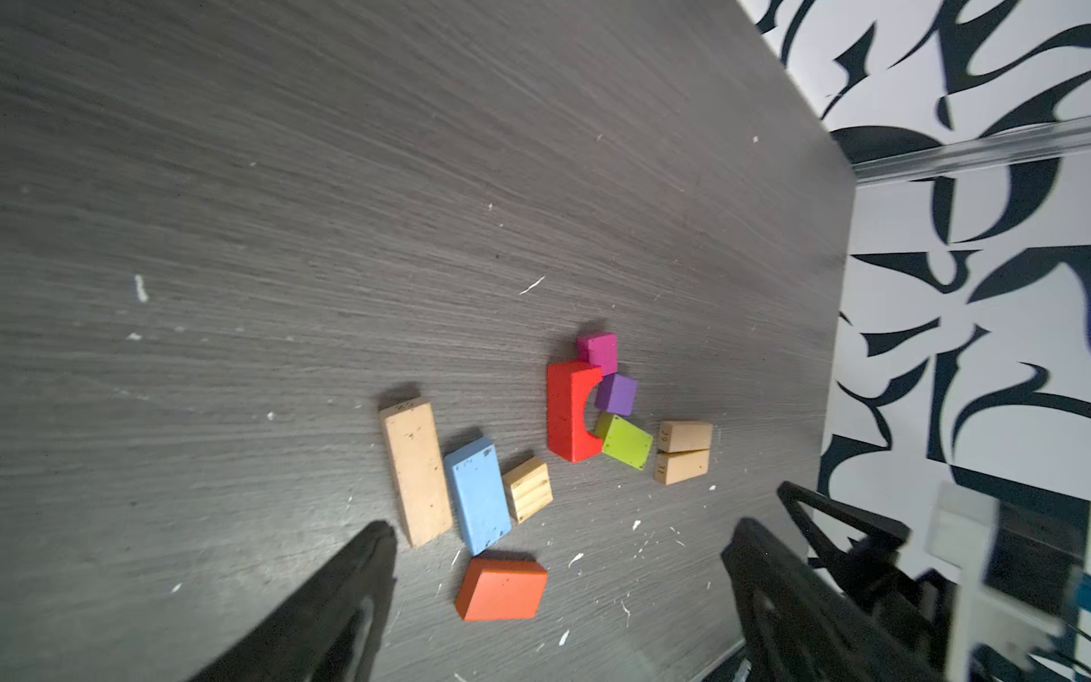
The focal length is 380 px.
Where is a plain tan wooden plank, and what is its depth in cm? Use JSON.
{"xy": [407, 420], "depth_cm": 20.6}
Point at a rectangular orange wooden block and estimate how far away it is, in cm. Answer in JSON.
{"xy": [502, 590], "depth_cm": 25.3}
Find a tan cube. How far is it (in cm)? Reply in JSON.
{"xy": [683, 436], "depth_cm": 37.7}
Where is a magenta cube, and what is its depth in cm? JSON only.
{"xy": [596, 346], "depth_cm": 29.0}
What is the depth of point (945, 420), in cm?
62.4
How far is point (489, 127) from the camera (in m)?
0.24
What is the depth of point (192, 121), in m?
0.16
